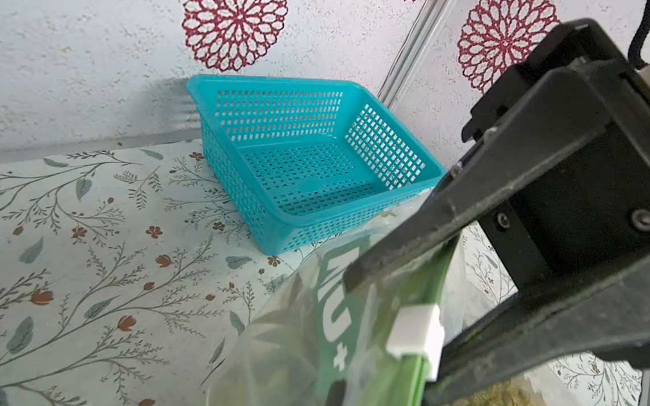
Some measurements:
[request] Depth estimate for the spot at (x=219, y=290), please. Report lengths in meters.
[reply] 0.437 m
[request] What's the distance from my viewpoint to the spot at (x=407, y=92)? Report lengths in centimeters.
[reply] 92.3 cm
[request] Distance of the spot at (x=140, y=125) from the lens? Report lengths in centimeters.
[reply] 56.8 cm
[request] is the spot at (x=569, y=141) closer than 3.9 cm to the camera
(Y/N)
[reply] N
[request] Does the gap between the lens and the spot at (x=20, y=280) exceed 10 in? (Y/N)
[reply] Y
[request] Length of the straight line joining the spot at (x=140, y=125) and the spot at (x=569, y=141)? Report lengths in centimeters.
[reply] 58.5 cm
